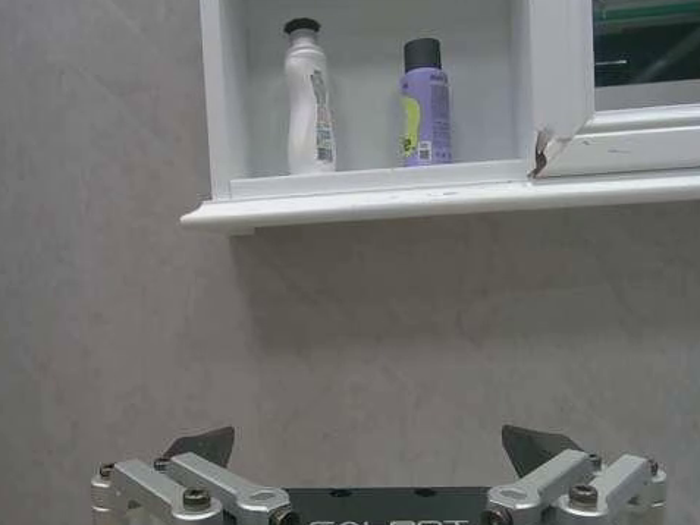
> The white bottle at pixel (310, 98) width in cm? Roughly is fine.
3 cm
> What is the longest measurement of the white bottle at pixel (310, 98)?
A) 35 cm B) 20 cm C) 62 cm D) 11 cm
D) 11 cm
> What's the z-distance of the white bottle at pixel (310, 98) from the camera?
A) 4 cm B) 18 cm C) 40 cm D) 9 cm
C) 40 cm
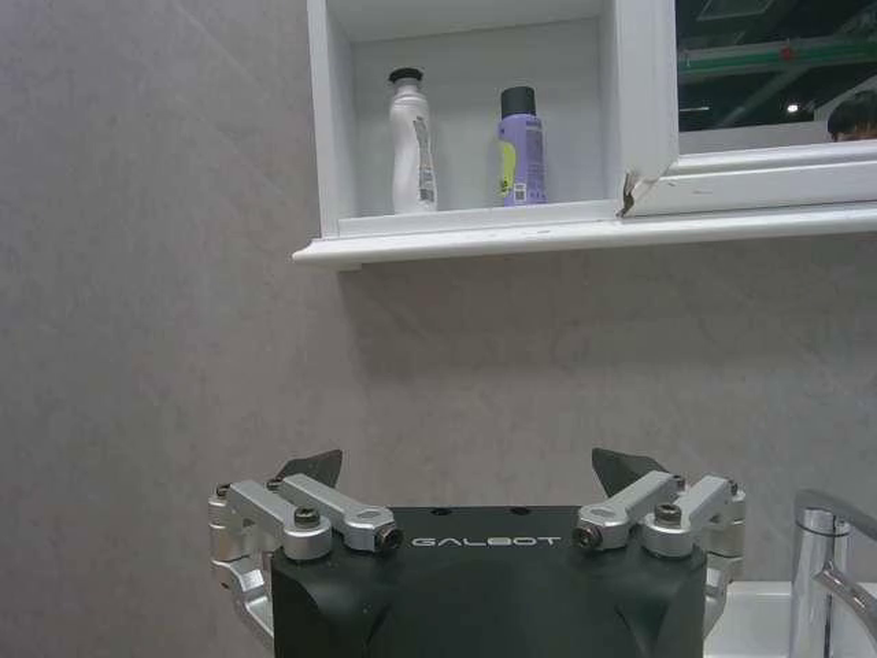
> What's the z-distance of the white bottle at pixel (413, 144) from the camera?
A) 18 cm B) 40 cm
B) 40 cm
